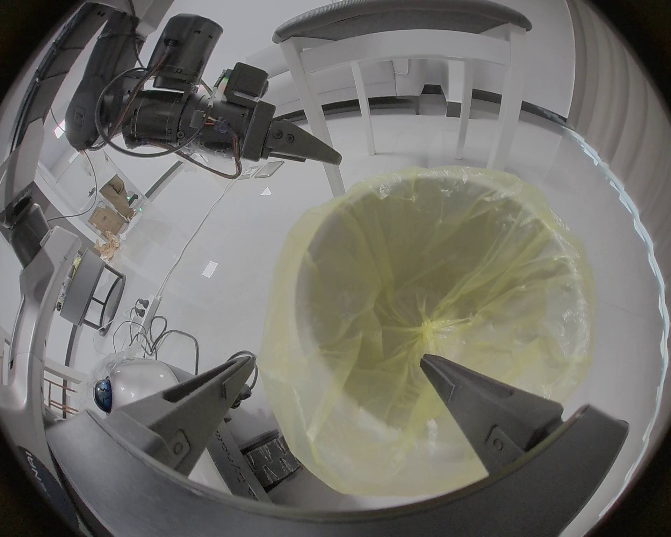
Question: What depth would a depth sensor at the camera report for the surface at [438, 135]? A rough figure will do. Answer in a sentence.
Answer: The camera is separated from the surface at [438, 135] by 645 millimetres.

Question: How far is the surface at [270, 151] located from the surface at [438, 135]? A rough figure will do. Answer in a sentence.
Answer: The real-world distance between the surface at [270, 151] and the surface at [438, 135] is approximately 895 millimetres.

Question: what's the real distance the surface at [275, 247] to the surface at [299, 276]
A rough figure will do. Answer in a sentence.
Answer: Between the surface at [275, 247] and the surface at [299, 276], the distance is 406 millimetres.

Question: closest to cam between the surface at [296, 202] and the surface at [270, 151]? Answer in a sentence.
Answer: The nearer to the camera, of the surface at [296, 202] and the surface at [270, 151], is the surface at [270, 151].

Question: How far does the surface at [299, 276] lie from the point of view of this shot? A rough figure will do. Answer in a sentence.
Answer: In this image, the depth of the surface at [299, 276] is roughly 134 millimetres.

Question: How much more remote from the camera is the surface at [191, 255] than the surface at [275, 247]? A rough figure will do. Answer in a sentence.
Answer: The front-to-back separation from the surface at [275, 247] back to the surface at [191, 255] is 123 millimetres.

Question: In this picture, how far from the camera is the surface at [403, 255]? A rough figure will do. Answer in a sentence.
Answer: Looking through the camera, the surface at [403, 255] is about 224 millimetres away.

